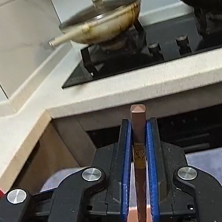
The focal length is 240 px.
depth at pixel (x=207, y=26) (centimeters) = 74.6
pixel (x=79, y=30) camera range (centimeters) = 69.0
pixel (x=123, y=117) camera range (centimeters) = 71.7
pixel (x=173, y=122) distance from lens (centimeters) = 69.6
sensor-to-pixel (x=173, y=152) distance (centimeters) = 9.7
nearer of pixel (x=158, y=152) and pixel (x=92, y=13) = pixel (x=158, y=152)
